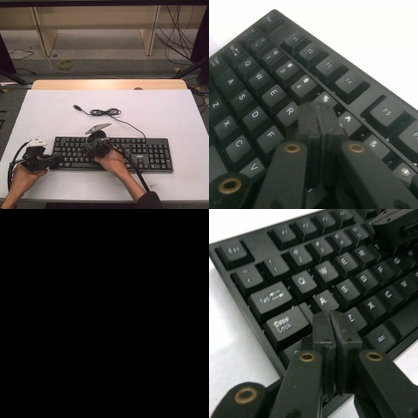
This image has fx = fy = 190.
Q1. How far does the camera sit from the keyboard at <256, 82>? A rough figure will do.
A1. I'd say 133 mm.

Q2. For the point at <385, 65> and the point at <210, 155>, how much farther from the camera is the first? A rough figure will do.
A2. My estimate is 35 mm.

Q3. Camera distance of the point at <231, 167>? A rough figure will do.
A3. Roughly 112 mm from the viewpoint.

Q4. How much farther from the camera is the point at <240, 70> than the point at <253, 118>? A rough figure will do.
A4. I'd say 20 mm.

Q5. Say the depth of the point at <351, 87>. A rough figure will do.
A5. Roughly 118 mm.

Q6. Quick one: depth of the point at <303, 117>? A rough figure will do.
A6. The depth is 85 mm.

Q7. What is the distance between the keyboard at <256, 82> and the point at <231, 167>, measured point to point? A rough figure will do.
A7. About 59 mm.

